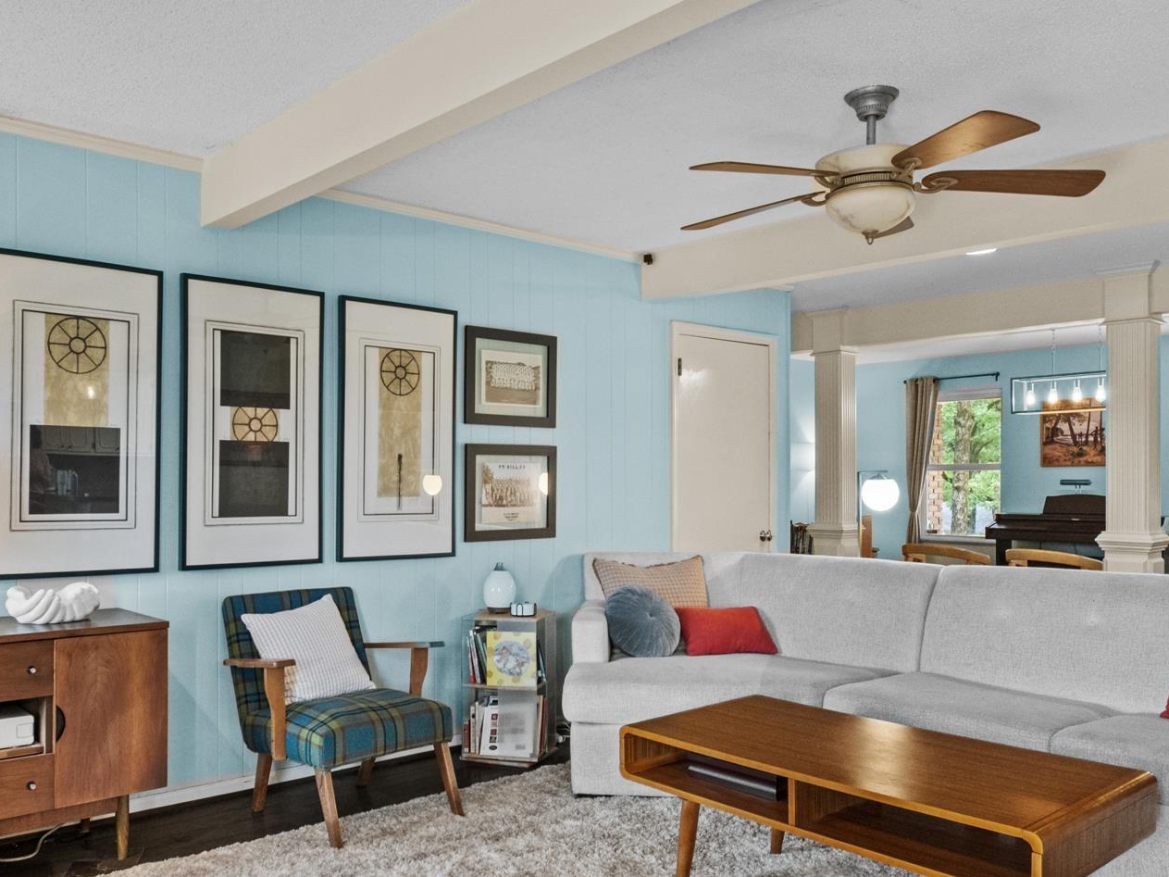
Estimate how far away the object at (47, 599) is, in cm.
309.0
